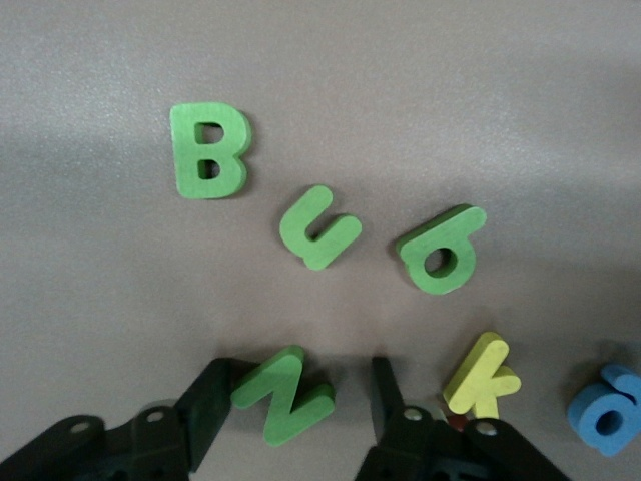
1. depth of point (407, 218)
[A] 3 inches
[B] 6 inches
[B]
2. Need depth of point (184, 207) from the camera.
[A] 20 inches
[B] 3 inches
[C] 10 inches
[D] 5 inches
[D]
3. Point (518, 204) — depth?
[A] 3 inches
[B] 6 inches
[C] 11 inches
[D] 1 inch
[B]
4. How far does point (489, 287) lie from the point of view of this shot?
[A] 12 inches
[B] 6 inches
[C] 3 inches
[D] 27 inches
[B]
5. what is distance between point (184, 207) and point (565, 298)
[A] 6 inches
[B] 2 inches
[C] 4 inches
[A]
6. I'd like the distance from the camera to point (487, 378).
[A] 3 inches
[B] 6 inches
[B]
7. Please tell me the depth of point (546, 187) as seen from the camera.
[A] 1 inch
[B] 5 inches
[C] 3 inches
[B]
